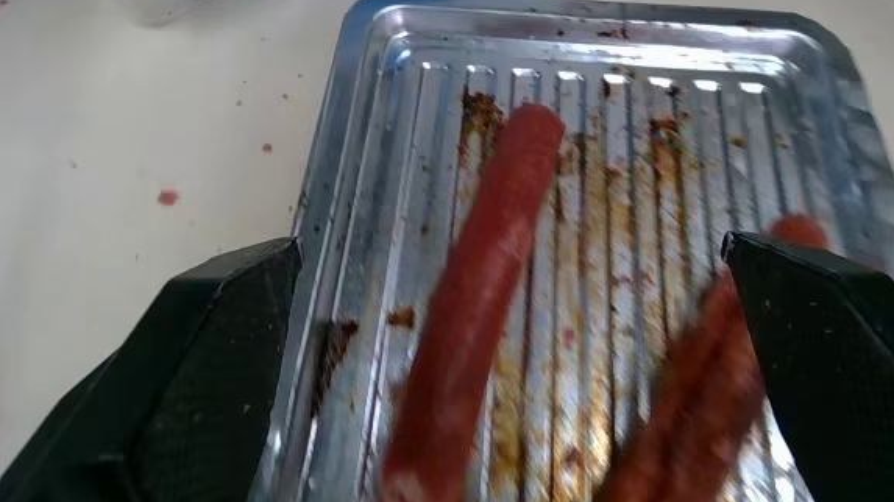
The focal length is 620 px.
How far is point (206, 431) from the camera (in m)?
0.07
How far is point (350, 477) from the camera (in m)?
0.12
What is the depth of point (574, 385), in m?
0.14
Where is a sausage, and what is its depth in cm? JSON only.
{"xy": [429, 446], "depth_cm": 11.4}
